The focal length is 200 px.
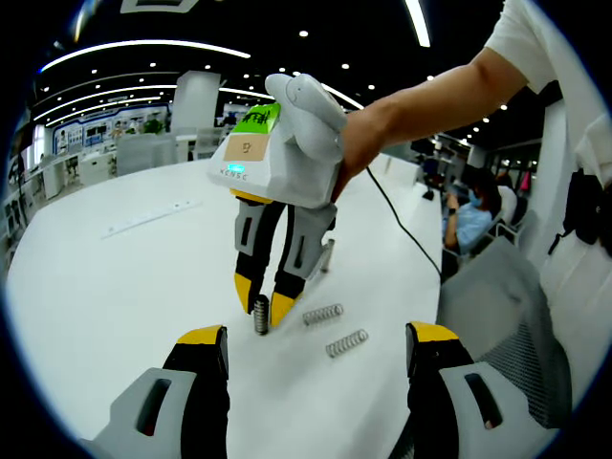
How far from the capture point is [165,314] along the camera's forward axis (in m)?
0.193

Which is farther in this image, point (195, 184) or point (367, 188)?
point (367, 188)

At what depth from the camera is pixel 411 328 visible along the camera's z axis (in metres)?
0.094

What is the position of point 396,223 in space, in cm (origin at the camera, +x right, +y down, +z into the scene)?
(26.1, -3.1, 59.9)

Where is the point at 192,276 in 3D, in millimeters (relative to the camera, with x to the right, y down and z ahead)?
(-183, 66, 263)

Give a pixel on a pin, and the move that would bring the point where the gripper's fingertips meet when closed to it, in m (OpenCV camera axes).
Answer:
(260, 315), offset (-0.058, 0.027, 0.078)

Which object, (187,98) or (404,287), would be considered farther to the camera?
(187,98)

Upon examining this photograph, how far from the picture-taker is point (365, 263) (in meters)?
0.380

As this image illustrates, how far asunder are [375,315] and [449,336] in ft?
0.669

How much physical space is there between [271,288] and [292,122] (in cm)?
24.5

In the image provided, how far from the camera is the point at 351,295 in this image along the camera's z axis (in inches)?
11.68

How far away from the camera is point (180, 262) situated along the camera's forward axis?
0.925 ft

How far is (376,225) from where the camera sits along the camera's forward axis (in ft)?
1.826

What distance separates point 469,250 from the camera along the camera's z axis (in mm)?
861

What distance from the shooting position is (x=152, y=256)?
0.272m

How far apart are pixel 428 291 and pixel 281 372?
0.299 m

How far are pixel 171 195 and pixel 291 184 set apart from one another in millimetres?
589

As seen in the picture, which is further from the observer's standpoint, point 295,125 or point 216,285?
point 216,285
